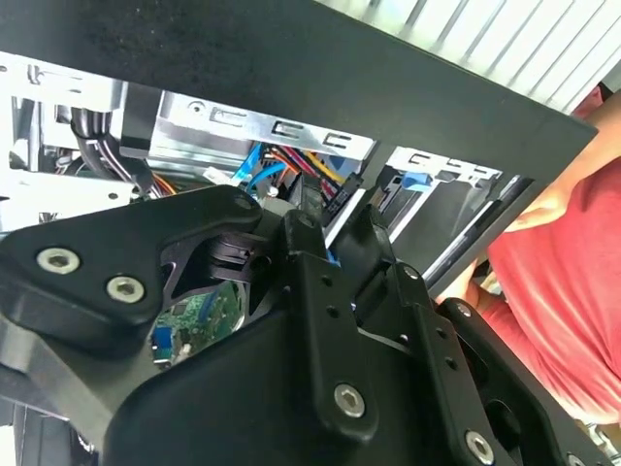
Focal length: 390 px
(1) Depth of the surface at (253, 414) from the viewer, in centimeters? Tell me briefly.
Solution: The range from the camera to the surface at (253, 414) is 6.5 centimeters.
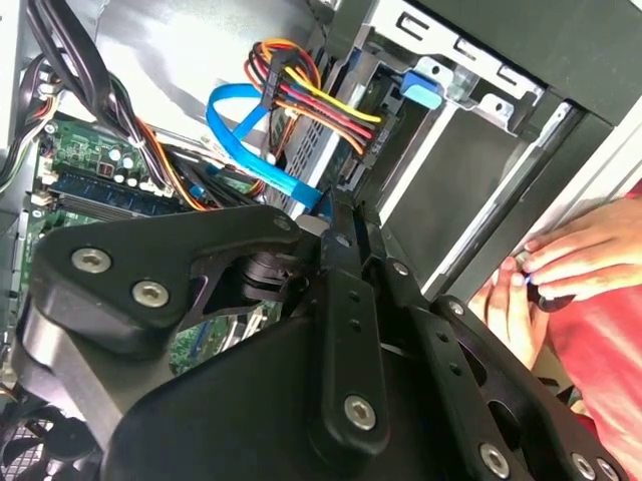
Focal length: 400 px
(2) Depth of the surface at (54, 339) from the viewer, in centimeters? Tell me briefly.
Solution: The range from the camera to the surface at (54, 339) is 7.0 centimeters.
